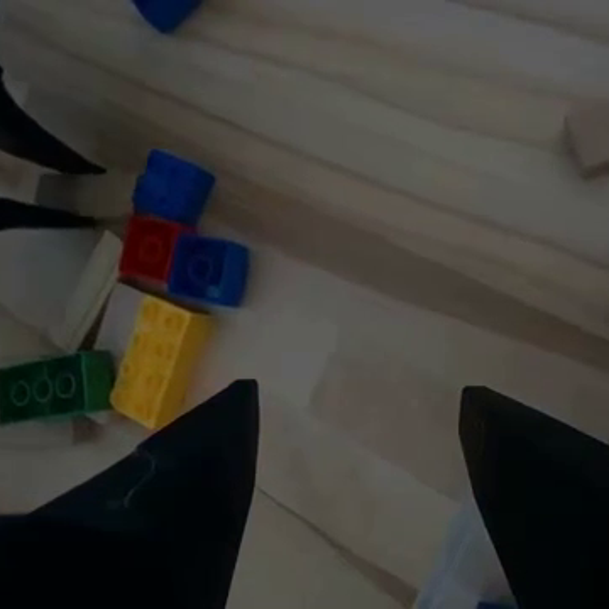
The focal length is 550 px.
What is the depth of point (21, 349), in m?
0.34
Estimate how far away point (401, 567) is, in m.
0.25
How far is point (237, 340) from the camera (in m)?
0.29
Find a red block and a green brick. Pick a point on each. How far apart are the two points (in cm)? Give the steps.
Red block: pixel (153, 234), depth ≈ 28.8 cm
Green brick: pixel (56, 388), depth ≈ 28.6 cm
Gap in the image plane ≈ 9.5 cm
Depth gap = 28.8 − 28.6 = 0.2 cm
Distance = √(gap in the image plane² + depth gap²) = √(9.5² + 0.2²) = 9.5 cm
